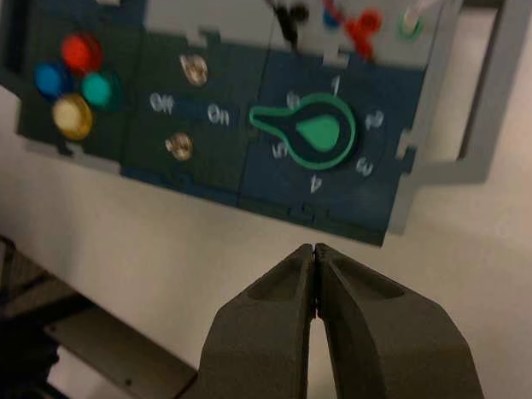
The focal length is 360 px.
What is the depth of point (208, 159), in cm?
24.8
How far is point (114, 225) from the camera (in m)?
0.381
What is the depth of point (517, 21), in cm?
20.4
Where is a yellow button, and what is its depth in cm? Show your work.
Pixel: (71, 110)
Edge pixels: (60, 98), (85, 136)
Size in pixels = √((85 − 60)² + (136 − 98)²) = 45 px
Actual size ≈ 3.3 cm
Depth = focal length × actual size ÷ size in pixels = 360 × 3.3 ÷ 45 = 26.4 cm
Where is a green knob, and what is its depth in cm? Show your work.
Pixel: (315, 127)
Edge pixels: (298, 104), (313, 169)
Size in pixels = √((313 − 298)² + (169 − 104)²) = 67 px
Actual size ≈ 3.8 cm
Depth = focal length × actual size ÷ size in pixels = 360 × 3.8 ÷ 67 = 20.4 cm
